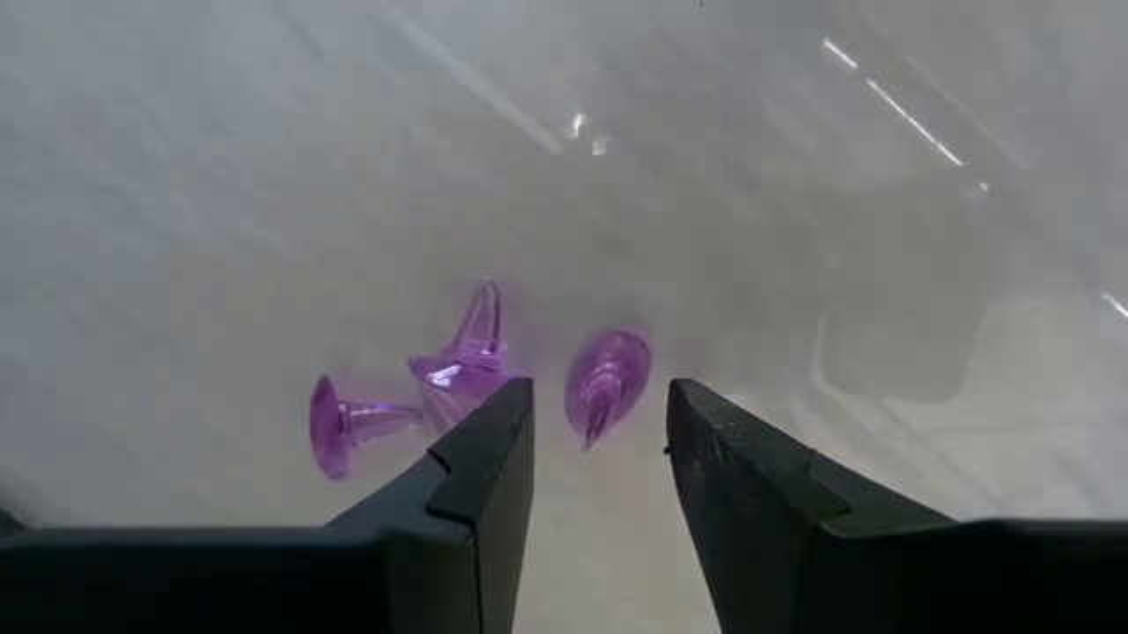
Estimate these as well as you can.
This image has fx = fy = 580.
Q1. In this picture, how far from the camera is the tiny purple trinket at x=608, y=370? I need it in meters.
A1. About 0.115 meters from the camera.

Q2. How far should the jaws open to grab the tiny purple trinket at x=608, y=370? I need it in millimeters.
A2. Close to 15 millimeters.

